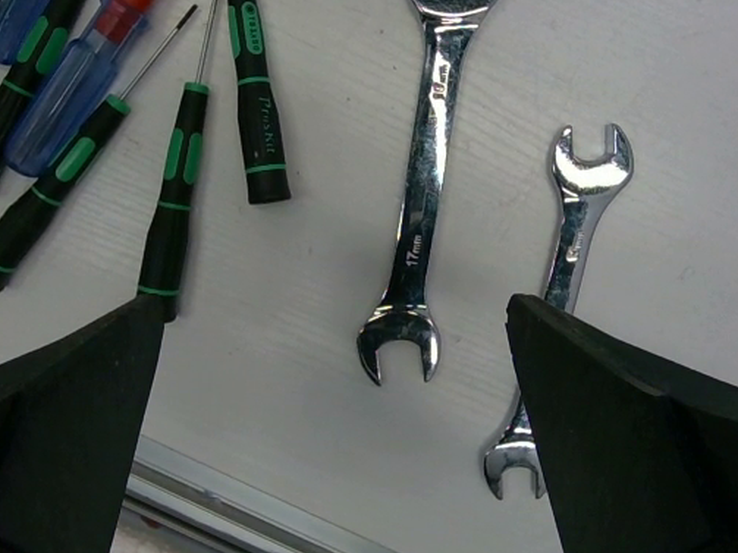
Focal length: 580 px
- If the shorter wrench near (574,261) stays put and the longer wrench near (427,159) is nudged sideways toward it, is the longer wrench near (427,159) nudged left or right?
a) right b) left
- a) right
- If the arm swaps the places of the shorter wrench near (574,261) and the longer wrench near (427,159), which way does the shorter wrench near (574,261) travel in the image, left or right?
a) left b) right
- a) left
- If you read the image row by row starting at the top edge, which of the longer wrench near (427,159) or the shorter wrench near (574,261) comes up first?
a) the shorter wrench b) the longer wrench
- b) the longer wrench
